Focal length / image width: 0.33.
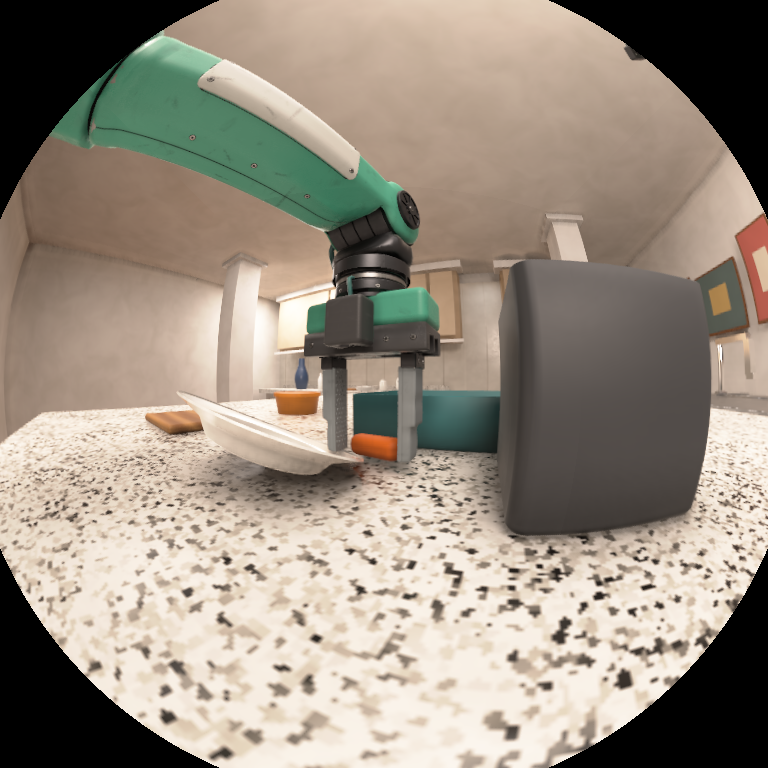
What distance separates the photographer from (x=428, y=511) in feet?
0.43

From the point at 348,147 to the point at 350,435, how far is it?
0.33m

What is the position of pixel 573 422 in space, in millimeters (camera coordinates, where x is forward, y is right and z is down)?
(84, 80, 16)

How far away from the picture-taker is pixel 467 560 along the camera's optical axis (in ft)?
0.27

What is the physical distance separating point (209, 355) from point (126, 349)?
1.39 meters

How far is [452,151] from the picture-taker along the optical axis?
1.17 meters

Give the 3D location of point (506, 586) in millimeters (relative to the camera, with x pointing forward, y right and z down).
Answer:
(63, 45, 74)

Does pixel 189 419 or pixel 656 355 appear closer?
pixel 656 355

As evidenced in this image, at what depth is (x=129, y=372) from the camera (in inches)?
80.20

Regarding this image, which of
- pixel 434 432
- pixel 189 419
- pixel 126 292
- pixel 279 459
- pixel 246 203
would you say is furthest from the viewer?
pixel 126 292

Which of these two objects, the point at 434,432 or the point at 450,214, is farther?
the point at 450,214

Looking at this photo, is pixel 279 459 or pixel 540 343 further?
pixel 279 459

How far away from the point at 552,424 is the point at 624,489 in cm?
5.5

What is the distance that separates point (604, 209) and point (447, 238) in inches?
69.44

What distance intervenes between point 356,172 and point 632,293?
0.18 metres

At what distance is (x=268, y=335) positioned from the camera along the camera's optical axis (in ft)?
14.42

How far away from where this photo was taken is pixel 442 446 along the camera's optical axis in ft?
0.84

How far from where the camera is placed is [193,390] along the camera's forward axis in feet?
9.83

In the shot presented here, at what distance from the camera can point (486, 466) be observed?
0.20 m

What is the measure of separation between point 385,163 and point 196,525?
2109mm

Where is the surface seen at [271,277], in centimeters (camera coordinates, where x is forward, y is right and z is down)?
(336.7, -172.8, -163.6)

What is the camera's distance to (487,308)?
313.9 centimetres

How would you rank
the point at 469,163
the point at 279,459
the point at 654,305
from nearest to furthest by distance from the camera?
the point at 654,305
the point at 279,459
the point at 469,163
